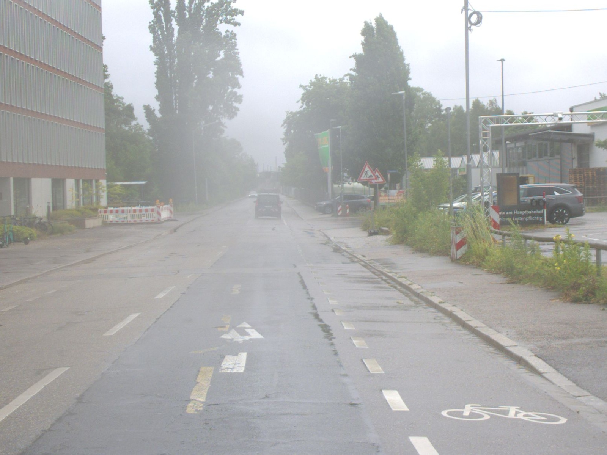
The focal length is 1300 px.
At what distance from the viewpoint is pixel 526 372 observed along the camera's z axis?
38.2 feet

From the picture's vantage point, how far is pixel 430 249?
36473 millimetres

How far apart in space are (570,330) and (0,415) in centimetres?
754

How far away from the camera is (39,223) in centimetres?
5857

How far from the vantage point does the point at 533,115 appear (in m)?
35.2

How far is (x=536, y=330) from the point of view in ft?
48.2

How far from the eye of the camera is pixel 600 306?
16.9 meters

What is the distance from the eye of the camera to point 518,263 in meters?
22.9

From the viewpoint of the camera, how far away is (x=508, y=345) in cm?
1383

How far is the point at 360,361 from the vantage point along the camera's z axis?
471 inches

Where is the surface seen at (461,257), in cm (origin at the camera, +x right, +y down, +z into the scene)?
(363, 69, 3000)

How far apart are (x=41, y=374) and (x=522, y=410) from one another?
4.09 m

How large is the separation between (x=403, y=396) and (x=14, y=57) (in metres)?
69.4

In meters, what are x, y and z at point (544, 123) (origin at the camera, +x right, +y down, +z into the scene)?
(6.46, -2.77, 34.97)

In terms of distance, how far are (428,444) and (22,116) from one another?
237ft

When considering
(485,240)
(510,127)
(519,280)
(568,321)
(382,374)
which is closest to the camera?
(382,374)

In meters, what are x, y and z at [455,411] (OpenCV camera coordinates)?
(1.06, 1.28, 9.15)

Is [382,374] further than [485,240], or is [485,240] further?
[485,240]

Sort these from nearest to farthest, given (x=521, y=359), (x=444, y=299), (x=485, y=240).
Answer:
(x=521, y=359), (x=444, y=299), (x=485, y=240)

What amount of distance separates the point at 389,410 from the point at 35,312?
9.65 meters

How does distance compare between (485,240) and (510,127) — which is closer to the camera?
(485,240)

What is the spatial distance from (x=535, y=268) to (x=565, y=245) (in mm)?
1619

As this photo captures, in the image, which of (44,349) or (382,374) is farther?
(44,349)
